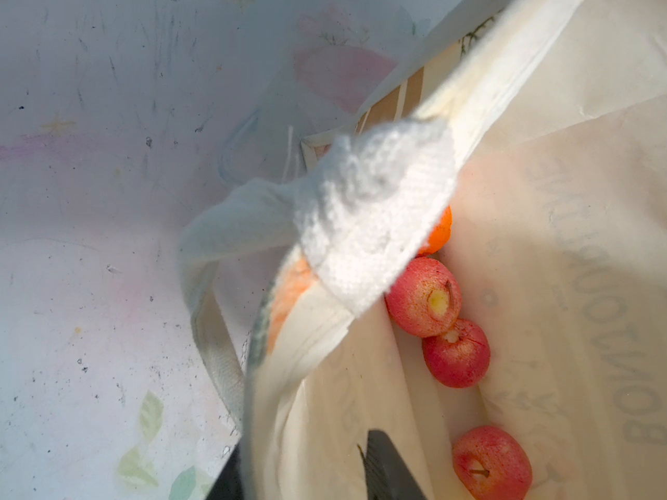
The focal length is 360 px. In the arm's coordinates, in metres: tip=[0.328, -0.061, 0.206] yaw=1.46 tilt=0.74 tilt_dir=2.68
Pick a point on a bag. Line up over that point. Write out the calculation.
Bag: pixel (631, 254)
Going straight down, the gripper lands at: (237, 363)
Offset right in the picture ≈ 0.216 m
Offset up in the picture ≈ 0.065 m
Picture right, in the arm's axes = (cos(yaw), sin(yaw)) = (cos(1.46), sin(1.46)) = (0.111, 0.994)
Picture up, in the arm's axes = (-sin(yaw), cos(yaw)) = (-0.994, 0.111)
Move = offset right * picture right + offset up * picture up = 0.216 * (0.111, 0.994) + 0.065 * (-0.994, 0.111) = (-0.041, 0.222) m
New position = tip + move = (0.328, -0.061) + (-0.041, 0.222) = (0.287, 0.161) m
Distance to move = sqrt((-0.041)^2 + 0.222^2) = 0.226 m
Lined up already (within 0.02 m)? 0.226 >= 0.02, so no
